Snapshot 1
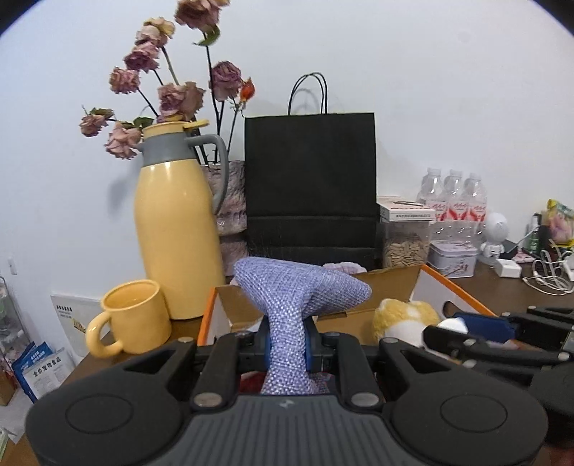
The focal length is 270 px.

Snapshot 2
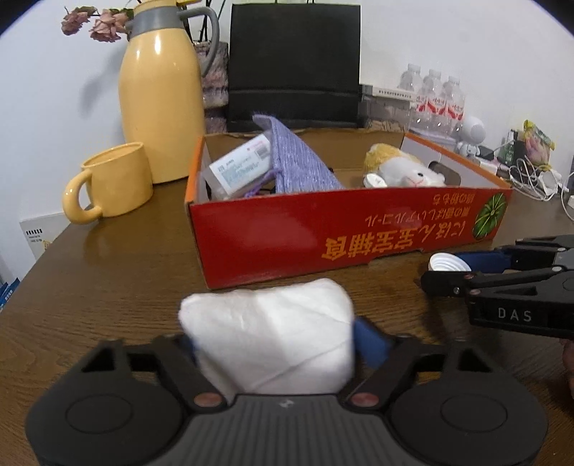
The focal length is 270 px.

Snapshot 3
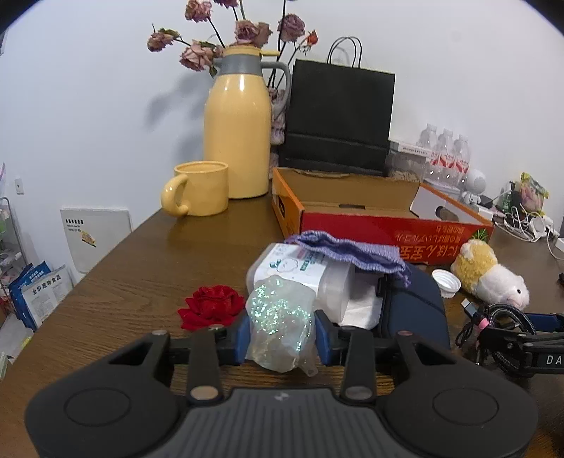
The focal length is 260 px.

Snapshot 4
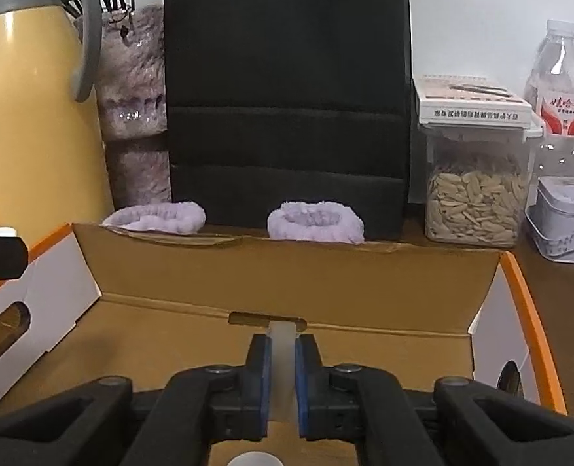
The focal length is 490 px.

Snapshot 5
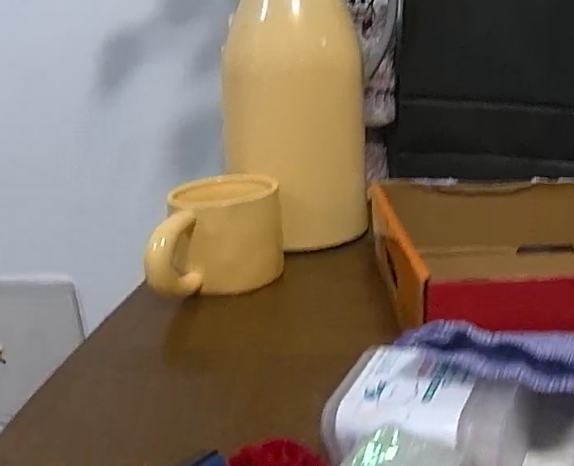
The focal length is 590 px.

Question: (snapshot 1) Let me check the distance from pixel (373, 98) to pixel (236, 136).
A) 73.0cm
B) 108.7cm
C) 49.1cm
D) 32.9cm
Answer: D)

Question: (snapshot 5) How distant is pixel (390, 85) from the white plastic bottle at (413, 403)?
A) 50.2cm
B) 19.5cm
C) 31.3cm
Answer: A)

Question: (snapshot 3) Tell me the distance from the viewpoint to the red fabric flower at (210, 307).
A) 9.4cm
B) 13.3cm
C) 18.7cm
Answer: C)

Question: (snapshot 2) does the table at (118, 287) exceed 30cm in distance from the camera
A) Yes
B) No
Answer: B)

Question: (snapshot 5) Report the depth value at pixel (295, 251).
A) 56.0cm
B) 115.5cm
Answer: A)

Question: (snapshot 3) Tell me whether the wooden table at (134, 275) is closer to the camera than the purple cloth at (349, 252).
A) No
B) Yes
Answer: A)

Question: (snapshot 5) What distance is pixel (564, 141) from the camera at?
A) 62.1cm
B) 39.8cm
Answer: A)

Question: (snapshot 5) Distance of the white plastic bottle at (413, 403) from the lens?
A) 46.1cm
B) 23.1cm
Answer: B)

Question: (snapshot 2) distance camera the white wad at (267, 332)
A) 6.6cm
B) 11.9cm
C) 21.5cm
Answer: B)

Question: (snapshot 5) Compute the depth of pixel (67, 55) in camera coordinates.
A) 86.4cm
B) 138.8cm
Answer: A)

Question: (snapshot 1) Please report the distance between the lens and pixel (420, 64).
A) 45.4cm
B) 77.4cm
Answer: A)

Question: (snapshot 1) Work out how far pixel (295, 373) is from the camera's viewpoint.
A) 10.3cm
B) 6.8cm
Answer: A)

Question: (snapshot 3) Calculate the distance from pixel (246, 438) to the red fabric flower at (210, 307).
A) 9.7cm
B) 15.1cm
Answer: B)

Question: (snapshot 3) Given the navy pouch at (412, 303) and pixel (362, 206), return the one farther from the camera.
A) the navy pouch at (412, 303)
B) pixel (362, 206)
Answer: B)

